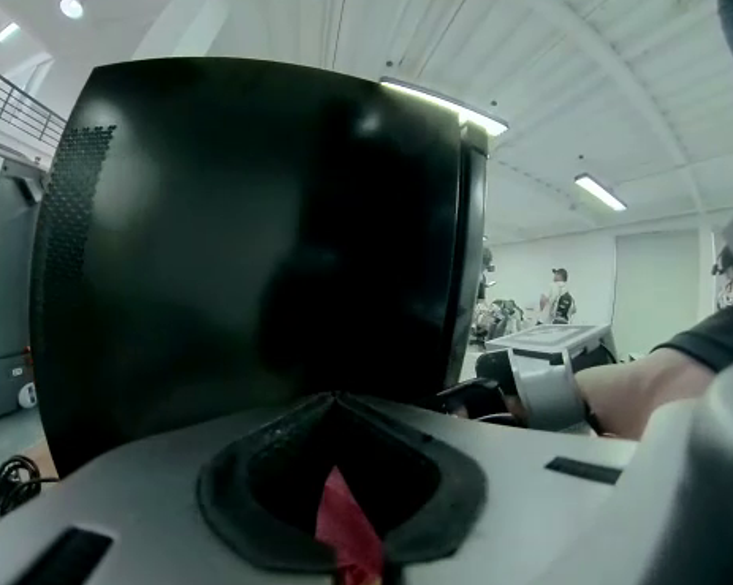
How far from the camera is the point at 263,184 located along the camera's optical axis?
14.8cm

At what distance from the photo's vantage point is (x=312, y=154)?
0.507ft

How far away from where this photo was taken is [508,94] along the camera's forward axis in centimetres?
162.2

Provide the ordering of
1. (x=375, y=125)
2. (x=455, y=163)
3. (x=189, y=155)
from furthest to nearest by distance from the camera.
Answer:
(x=455, y=163) > (x=375, y=125) > (x=189, y=155)

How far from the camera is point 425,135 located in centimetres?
17.8

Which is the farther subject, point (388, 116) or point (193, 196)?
point (388, 116)

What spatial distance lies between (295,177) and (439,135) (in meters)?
0.130

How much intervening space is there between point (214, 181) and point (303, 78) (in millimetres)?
107

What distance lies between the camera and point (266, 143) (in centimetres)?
14.3

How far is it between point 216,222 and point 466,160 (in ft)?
0.707

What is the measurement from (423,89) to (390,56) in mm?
422

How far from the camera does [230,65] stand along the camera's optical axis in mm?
120

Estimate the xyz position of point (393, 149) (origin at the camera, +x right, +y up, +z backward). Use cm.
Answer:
(2.4, 11.3, -17.2)

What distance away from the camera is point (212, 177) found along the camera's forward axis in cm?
13.6

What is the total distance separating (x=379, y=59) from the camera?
1.474 meters

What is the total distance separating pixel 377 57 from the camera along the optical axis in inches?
57.38

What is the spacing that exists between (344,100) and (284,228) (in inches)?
4.45

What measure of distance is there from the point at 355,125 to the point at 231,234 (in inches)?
4.92

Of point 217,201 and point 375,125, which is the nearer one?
point 217,201

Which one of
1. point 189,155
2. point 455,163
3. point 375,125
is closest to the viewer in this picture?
point 189,155

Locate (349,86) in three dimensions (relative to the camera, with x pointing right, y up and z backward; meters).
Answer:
(-0.009, 0.163, -0.151)

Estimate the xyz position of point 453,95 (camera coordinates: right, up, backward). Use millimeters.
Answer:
(877, 1810, -1799)

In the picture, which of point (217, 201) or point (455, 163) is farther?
point (455, 163)
